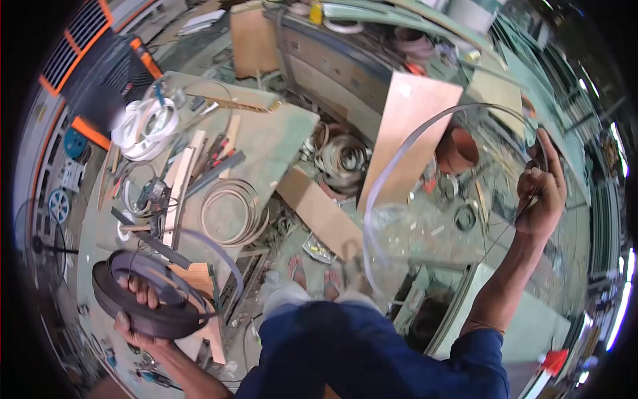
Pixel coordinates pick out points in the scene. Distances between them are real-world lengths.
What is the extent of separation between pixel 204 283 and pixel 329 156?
3.362 feet

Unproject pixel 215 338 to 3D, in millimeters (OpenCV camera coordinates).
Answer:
(-393, 479, 521)

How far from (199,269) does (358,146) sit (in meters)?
1.18

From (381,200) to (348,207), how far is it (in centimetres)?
22.7

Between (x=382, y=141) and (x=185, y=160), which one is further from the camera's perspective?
(x=382, y=141)

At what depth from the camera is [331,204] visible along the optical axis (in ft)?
4.22

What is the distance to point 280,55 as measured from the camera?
113.4 centimetres

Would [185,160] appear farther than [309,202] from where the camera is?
No

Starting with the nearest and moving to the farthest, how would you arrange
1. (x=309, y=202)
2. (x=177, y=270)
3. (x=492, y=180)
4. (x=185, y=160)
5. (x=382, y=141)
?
(x=177, y=270) → (x=185, y=160) → (x=382, y=141) → (x=309, y=202) → (x=492, y=180)

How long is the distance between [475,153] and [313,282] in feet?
4.88

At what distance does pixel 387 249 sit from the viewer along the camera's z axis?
1378mm

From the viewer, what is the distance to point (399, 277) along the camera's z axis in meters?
1.34

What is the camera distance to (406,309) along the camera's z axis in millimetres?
1039

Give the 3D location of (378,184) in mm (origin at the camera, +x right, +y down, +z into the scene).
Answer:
(154, -54, 612)

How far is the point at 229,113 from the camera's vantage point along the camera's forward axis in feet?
2.55

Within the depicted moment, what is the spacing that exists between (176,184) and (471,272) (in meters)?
1.26

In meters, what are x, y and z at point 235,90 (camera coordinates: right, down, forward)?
(-0.455, -0.549, 0.826)

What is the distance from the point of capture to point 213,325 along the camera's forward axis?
53.5cm

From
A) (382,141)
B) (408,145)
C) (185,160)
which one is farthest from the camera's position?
(382,141)

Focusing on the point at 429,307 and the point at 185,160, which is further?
the point at 429,307

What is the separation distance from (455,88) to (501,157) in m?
1.63

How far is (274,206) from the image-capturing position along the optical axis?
4.578ft

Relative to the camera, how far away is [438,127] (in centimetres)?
79.8
